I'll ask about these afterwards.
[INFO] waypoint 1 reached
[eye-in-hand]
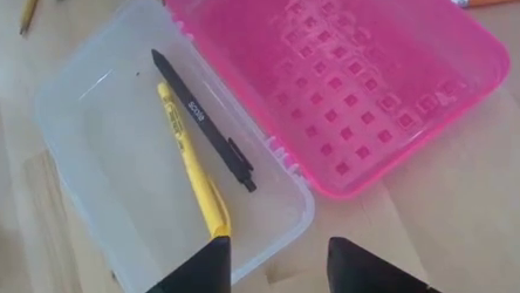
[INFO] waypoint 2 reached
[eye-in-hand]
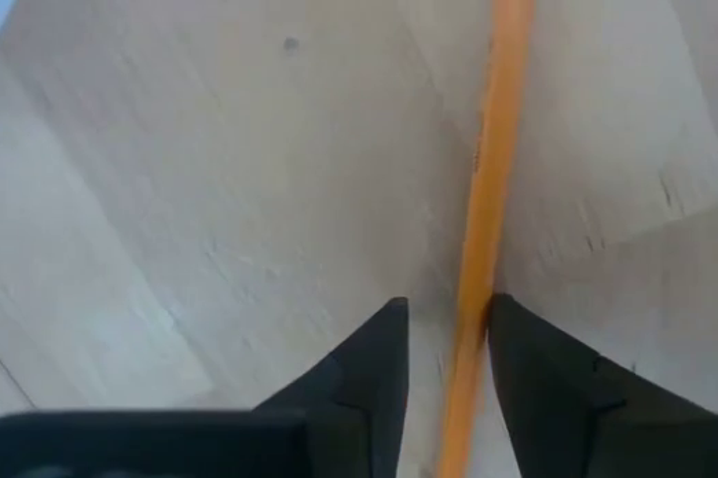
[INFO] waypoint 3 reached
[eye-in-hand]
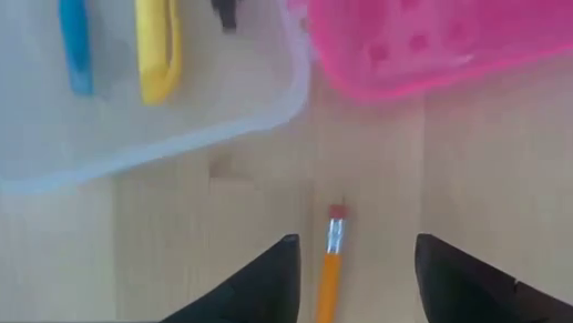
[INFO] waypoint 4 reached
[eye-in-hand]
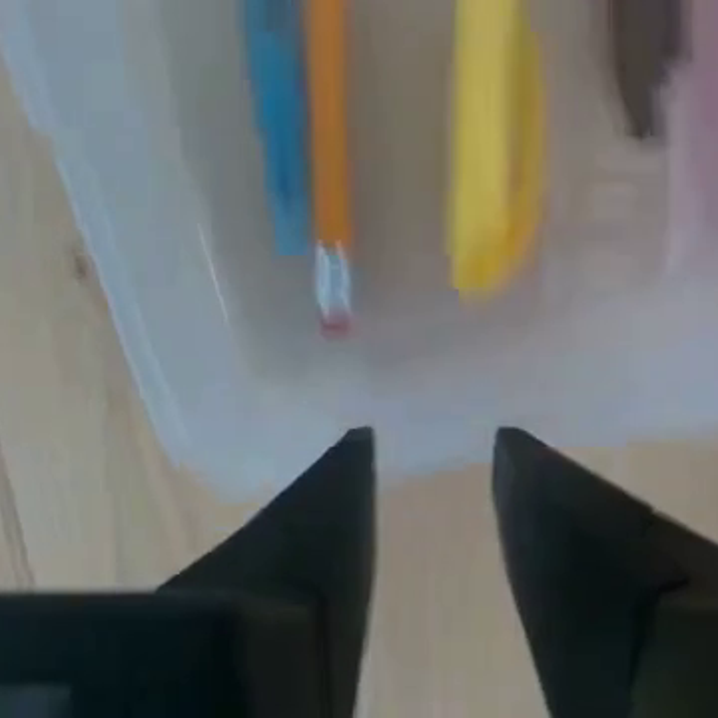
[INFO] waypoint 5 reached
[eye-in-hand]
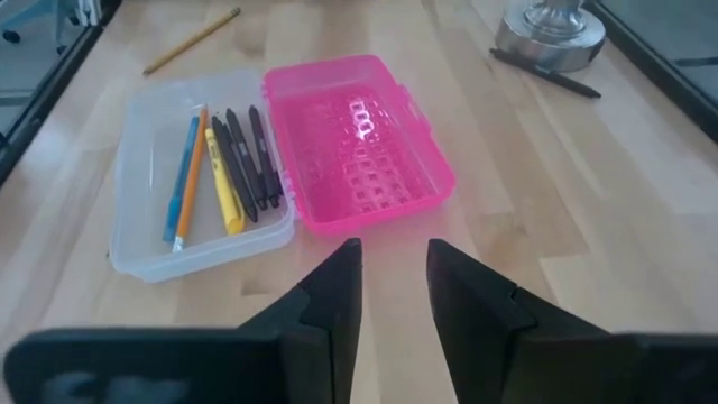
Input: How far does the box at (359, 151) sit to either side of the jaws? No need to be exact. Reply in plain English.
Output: Centering the tool tip on the box at (359, 151) calls for a sideways translation of 10 mm left.
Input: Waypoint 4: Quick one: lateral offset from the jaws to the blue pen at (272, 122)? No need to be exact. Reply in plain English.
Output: The lateral shift required before the jaws line up with the blue pen at (272, 122) is 30 mm left.
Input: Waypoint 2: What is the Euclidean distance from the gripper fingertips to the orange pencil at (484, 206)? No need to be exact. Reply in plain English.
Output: The straight-line distance between the gripper tips and the orange pencil at (484, 206) is 33 mm.
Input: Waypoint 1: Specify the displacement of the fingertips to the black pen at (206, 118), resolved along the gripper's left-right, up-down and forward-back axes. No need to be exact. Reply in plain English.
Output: In gripper coordinates, the offset from the fingertips to the black pen at (206, 118) is 40 mm left, 10 mm up and 181 mm forward.
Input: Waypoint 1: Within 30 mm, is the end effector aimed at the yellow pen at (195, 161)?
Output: No.
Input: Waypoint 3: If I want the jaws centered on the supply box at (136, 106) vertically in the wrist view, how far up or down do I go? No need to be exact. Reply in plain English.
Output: Looking through the wrist camera, the vertical separation between the gripper's forward line and the supply box at (136, 106) is 39 mm up.
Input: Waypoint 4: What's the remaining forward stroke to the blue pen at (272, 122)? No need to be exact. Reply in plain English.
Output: The axial distance from the jaws to the blue pen at (272, 122) is 39 mm.
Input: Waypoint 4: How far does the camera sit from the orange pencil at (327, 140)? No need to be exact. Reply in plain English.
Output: Seen from the camera, the orange pencil at (327, 140) lies at a depth of 128 mm.
